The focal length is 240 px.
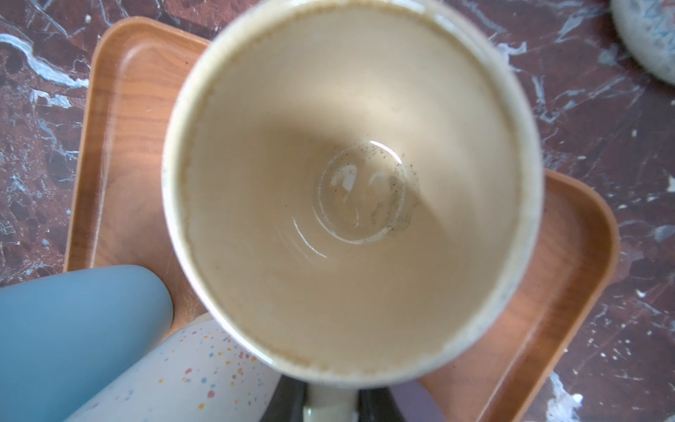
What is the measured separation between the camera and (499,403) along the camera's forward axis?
0.465ft

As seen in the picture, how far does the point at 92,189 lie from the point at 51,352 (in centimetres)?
10.8

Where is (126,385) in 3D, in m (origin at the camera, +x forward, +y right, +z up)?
(0.095, -0.081, -0.065)

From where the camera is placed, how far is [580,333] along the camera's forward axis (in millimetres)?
135

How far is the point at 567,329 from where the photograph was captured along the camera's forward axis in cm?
12.3

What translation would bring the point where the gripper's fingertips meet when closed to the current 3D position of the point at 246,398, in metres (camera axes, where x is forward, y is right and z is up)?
(0.011, -0.035, -0.027)

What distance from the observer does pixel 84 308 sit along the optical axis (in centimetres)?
12.7

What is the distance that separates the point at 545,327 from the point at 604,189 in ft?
0.24

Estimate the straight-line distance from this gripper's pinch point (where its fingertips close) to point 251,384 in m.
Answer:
0.05

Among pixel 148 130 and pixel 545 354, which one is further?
pixel 148 130

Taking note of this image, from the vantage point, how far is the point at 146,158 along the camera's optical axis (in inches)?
6.46

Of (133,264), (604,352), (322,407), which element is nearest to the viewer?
(322,407)

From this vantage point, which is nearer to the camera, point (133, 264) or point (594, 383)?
point (594, 383)

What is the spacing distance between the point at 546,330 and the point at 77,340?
244 mm

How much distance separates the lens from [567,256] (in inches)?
4.99

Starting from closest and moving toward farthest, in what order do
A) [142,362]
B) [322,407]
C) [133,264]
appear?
[322,407] → [142,362] → [133,264]

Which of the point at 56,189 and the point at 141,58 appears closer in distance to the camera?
the point at 141,58

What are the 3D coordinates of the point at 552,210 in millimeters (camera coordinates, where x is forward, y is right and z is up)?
(125, 118, 1)

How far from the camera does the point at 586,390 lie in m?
0.14

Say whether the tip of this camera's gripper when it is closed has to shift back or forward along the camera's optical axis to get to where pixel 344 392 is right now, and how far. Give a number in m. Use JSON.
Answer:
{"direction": "back", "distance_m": 0.030}

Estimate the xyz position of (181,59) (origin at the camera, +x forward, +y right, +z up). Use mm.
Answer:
(150, -92, 90)

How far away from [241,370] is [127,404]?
42mm

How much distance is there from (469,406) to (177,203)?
192 mm

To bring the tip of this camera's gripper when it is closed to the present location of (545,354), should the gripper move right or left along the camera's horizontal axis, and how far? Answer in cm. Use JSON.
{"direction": "right", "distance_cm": 11.9}

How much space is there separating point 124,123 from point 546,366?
292 millimetres

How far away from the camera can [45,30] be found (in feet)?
0.55

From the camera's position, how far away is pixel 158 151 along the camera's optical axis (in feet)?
0.53
